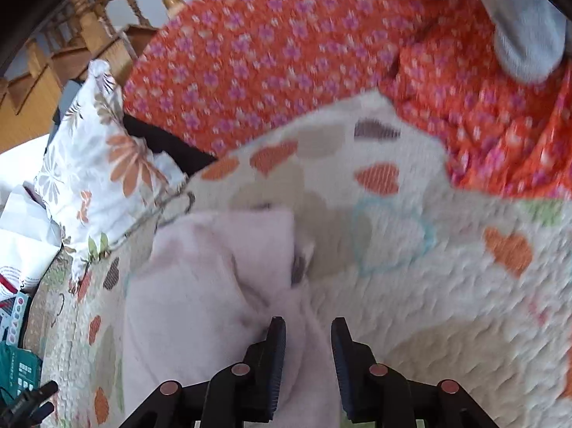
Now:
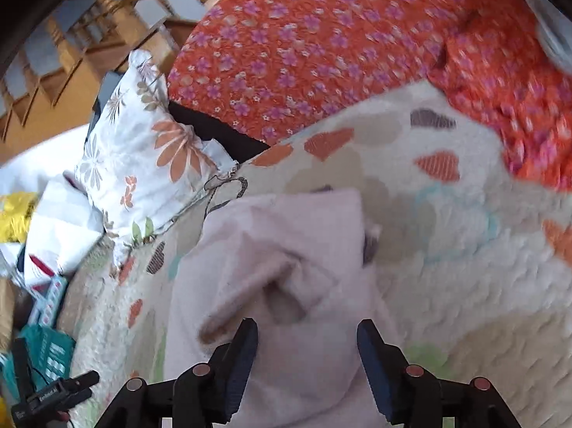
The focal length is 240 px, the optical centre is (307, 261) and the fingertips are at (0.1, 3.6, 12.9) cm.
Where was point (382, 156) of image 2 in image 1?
[323, 169]
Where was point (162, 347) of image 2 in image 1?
[121, 363]
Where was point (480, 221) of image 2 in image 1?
[417, 232]
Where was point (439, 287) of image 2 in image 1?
[373, 298]
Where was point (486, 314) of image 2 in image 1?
[420, 323]
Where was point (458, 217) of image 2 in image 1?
[394, 229]
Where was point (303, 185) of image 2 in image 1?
[246, 199]
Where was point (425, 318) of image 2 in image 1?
[359, 329]
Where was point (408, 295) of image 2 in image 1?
[341, 308]
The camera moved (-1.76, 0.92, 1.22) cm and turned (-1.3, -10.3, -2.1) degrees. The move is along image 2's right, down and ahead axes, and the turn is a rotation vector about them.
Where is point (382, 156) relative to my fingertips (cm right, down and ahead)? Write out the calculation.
In image 1: (323, 169)
Lens distortion: too large to triangulate
Depth by eye ≈ 27.6 cm
Right of the camera ≈ 9.7 cm
Down from the camera ≈ -13.6 cm
From the fingertips = (right, down, depth) - fingertips = (9.7, -13.6, 27.6) - (0.1, 3.6, 12.9) = (9.6, -17.2, 14.7) cm
Between the fingers? no
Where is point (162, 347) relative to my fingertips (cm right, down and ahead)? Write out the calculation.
In image 1: (121, 363)
Lens distortion: too large to triangulate
Depth by eye ≈ 26.5 cm
Right of the camera ≈ -19.4 cm
Down from the camera ≈ 11.5 cm
From the fingertips = (right, down, depth) - fingertips = (-19.4, 11.5, 26.5) - (0.1, 3.6, 12.9) = (-19.5, 7.9, 13.6) cm
Between the fingers? no
